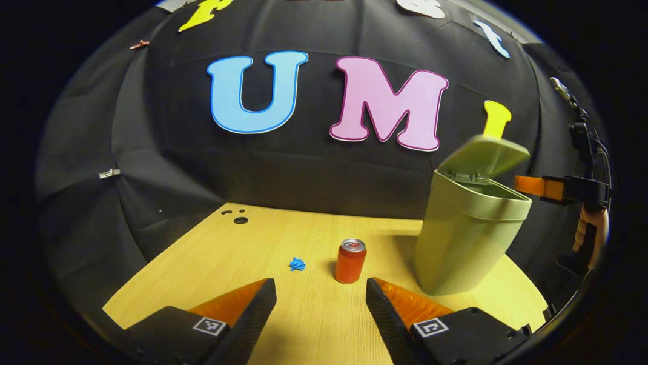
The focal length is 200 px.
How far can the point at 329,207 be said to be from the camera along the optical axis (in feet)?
2.335

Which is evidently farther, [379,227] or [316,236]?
[379,227]

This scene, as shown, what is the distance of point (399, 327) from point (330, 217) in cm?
65.7

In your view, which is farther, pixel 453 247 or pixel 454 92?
pixel 454 92

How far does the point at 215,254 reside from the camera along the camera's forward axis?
0.436m

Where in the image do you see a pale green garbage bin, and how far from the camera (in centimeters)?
[470, 239], 25.4 centimeters

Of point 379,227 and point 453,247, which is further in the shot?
point 379,227

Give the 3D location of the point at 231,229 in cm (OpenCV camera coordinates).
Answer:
(-30.9, 17.3, 57.3)

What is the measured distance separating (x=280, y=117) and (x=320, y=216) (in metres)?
0.430

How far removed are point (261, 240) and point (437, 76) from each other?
814 mm

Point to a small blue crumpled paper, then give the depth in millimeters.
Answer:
(297, 265), 432 millimeters

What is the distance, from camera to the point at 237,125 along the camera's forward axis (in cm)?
56.3

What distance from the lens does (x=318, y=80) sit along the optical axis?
0.521m

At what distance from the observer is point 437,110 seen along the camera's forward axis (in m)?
0.505

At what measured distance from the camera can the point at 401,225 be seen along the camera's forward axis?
0.697 meters

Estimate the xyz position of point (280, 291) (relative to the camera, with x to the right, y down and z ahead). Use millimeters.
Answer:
(-93, 263, 347)

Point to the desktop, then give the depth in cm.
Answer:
(223,244), 48.6 cm

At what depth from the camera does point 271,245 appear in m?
0.518

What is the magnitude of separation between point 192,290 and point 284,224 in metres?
0.405

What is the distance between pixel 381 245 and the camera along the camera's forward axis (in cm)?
55.3

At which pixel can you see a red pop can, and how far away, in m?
[350, 261], 0.366 m
